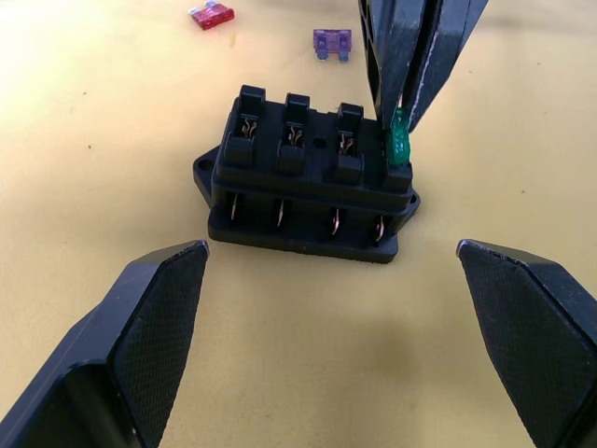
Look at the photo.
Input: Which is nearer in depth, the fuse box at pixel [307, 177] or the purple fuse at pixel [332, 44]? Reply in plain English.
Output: Comparing the fuse box at pixel [307, 177] and the purple fuse at pixel [332, 44], the smaller distance from the camera belongs to the fuse box.
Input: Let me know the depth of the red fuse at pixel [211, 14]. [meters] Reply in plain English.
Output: From the lens, the red fuse at pixel [211, 14] is about 0.179 m away.
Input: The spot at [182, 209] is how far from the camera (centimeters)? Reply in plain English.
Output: From the viewpoint of this photo, the spot at [182, 209] is 13.1 cm away.
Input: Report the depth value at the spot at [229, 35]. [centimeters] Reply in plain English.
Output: The estimated depth of the spot at [229, 35] from the camera is 18.0 cm.
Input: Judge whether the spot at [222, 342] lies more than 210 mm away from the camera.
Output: no
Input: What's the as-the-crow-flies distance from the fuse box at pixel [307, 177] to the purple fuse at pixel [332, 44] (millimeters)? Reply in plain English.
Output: The real-world distance between the fuse box at pixel [307, 177] and the purple fuse at pixel [332, 44] is approximately 94 mm.
